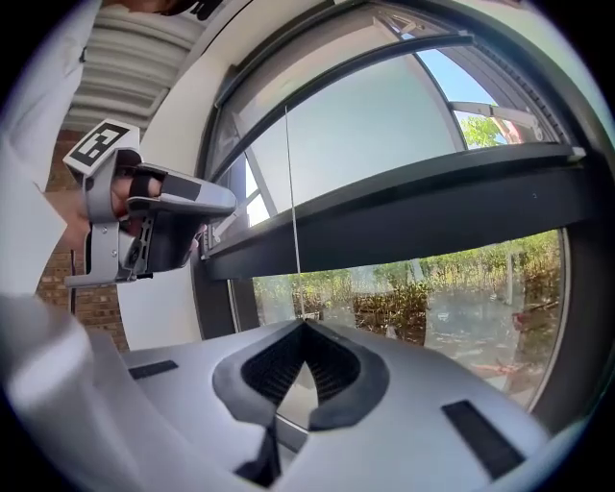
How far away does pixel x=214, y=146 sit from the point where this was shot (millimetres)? Roughly 470 mm from the viewpoint.
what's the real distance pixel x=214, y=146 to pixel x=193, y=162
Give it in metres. Close to 0.110 m.
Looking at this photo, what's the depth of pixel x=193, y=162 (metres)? It's roughly 0.458 m from the lens.
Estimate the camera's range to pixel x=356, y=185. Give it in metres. It's roughly 0.147 m from the lens.
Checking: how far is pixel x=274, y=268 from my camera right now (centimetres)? The camera is 24.2 cm from pixel x=274, y=268.
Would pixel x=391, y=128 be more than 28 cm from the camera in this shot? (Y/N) Y
